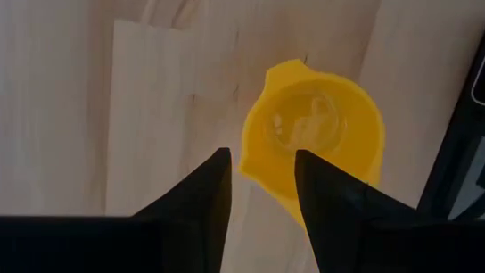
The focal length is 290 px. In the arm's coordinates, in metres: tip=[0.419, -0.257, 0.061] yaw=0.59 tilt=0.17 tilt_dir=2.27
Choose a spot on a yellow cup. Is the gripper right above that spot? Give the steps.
Yellow cup: pixel (313, 113)
Where the gripper would land: (264, 140)
Error right in the picture ≈ 0.024 m
Error up in the picture ≈ 0.013 m
Picture right, in the arm's axes = (cos(yaw), sin(yaw)) = (cos(0.59), sin(0.59)) = (0.831, 0.556)
Picture up, in the arm's axes = (-sin(yaw), cos(yaw)) = (-0.556, 0.831)
Move = error right * picture right + error up * picture up = 0.024 * (0.831, 0.556) + 0.013 * (-0.556, 0.831) = (0.013, 0.024) m
Goal = tip + move = (0.419, -0.257) + (0.013, 0.024) = (0.432, -0.233) m
Length of the move = sqrt(0.013^2 + 0.024^2) = 0.027 m
Lined up (within 0.02 m)? 0.027 >= 0.02, so no
